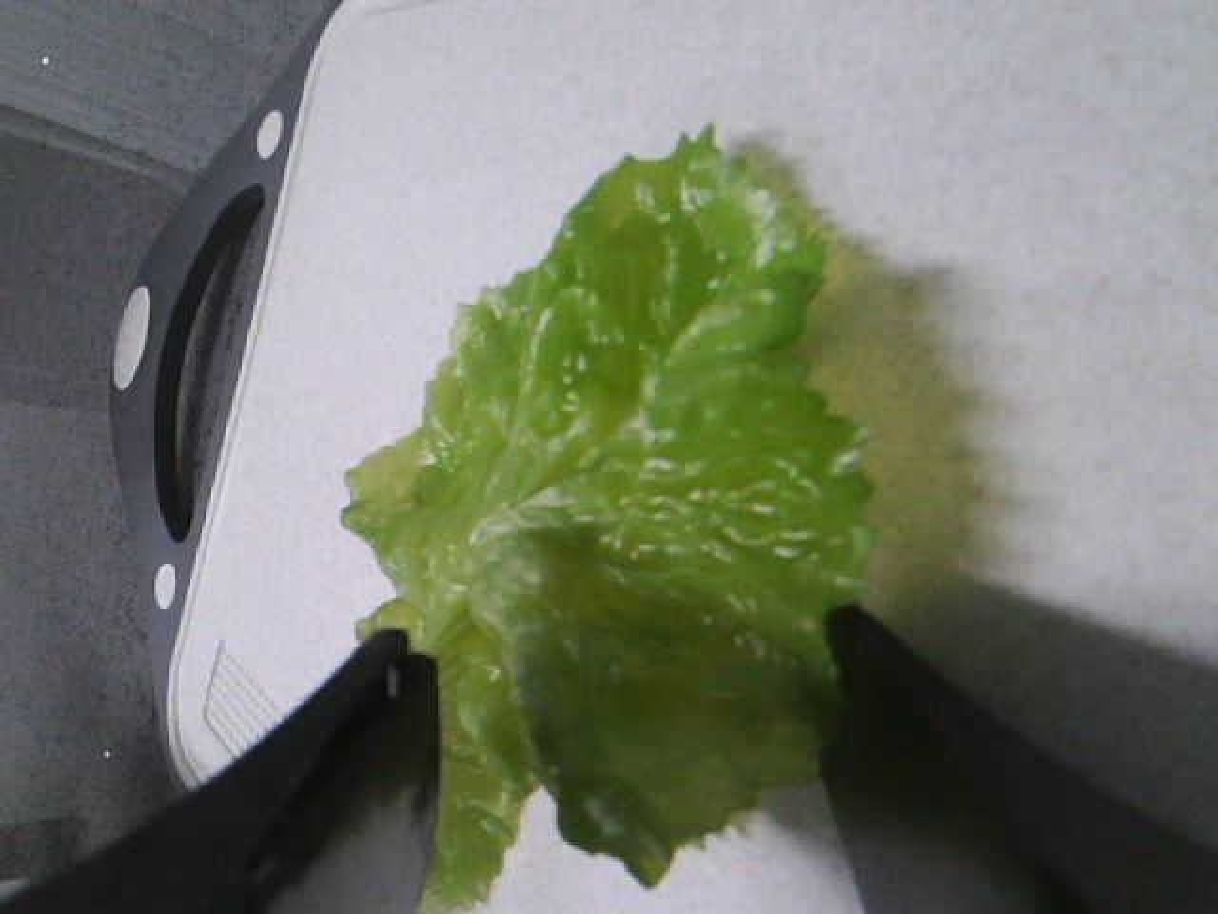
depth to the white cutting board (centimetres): 11.7
